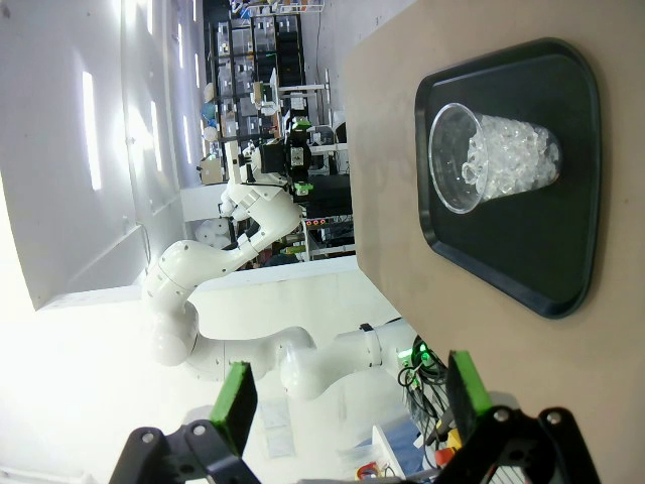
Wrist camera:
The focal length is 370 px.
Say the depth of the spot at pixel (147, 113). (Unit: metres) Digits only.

4.230

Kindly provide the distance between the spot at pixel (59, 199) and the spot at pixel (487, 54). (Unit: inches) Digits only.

120.7

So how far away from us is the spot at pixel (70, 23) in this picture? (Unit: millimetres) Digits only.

2225

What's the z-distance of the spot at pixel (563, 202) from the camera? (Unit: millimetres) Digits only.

282

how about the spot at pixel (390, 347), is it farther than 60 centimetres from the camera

yep

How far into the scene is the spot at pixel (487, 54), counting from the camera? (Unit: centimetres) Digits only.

32.2

